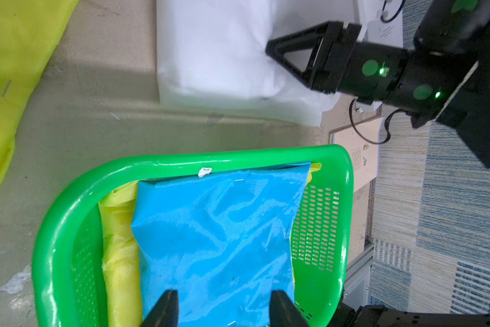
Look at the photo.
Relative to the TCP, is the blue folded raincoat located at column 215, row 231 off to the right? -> No
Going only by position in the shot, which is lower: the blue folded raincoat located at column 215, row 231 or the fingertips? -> The fingertips
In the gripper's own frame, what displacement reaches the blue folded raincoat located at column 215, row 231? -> Left by 1.4 centimetres; down by 5.1 centimetres; forward by 10.7 centimetres
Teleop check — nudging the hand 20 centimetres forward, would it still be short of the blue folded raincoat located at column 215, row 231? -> No
